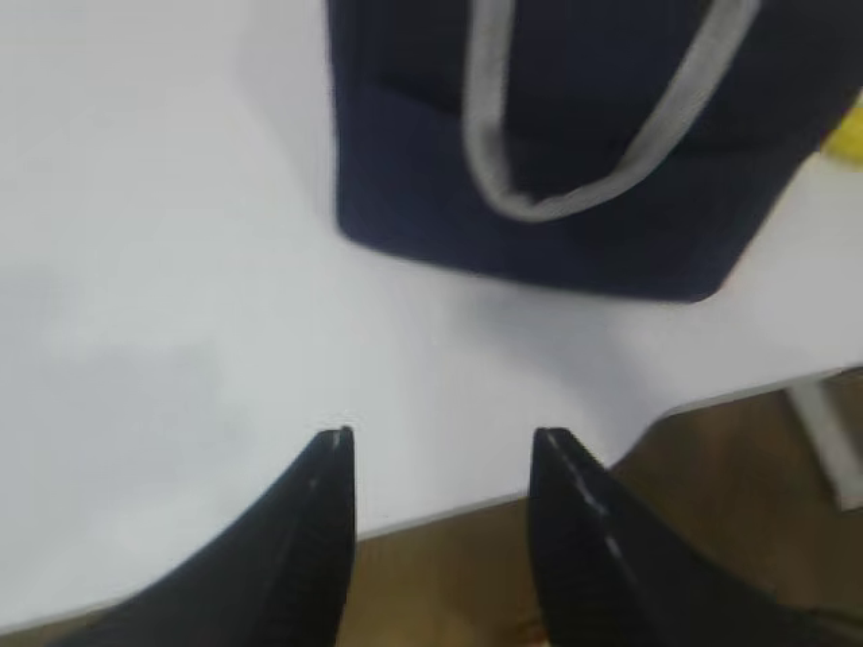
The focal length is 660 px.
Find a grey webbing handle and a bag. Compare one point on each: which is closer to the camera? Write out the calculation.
Grey webbing handle: pixel (699, 80), depth ≈ 20.4 cm
Bag: pixel (576, 144), depth ≈ 23.0 cm
Comparison: 20.4 < 23.0
Answer: grey webbing handle
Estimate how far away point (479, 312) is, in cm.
29.6
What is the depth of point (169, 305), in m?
0.281
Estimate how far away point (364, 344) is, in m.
0.282
